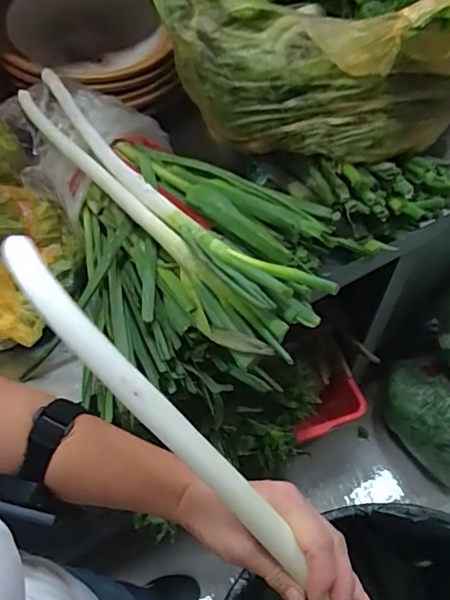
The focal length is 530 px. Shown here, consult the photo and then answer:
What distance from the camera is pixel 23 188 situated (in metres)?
0.78

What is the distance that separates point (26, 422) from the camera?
375 millimetres

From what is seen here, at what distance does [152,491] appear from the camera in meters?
0.37

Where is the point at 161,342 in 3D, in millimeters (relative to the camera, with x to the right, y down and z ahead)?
(-77, 60, 652)

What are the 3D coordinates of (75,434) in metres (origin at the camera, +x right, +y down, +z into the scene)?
(-0.110, 0.101, 0.375)

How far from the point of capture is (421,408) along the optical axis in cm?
147.4

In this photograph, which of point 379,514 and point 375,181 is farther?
point 375,181

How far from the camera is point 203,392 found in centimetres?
67.4

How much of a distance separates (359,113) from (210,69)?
0.21 metres

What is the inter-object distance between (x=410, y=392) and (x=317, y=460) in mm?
343

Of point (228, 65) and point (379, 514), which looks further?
point (228, 65)

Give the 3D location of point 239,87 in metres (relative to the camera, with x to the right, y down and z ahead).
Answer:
(0.018, -0.262, 0.808)

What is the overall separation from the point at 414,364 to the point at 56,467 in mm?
1442

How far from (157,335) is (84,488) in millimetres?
297

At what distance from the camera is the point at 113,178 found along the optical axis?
2.428 feet

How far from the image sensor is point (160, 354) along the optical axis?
64.9 cm

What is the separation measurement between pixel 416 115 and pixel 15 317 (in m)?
0.59

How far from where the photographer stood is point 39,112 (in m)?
0.82

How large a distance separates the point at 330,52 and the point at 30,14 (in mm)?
625

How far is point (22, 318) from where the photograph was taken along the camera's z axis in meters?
0.68
